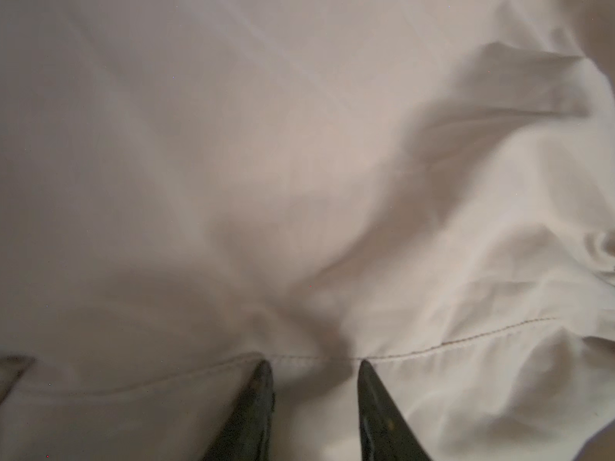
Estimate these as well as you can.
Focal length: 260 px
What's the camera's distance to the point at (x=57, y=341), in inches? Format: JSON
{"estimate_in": 3.2}
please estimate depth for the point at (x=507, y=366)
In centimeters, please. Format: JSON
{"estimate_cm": 12.7}
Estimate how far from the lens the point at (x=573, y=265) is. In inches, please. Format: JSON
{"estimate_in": 5.4}
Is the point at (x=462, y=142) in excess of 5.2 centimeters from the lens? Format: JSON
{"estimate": true}
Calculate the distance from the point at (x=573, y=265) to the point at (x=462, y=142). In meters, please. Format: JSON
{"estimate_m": 0.090}
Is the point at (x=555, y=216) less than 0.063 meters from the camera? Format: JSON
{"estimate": false}
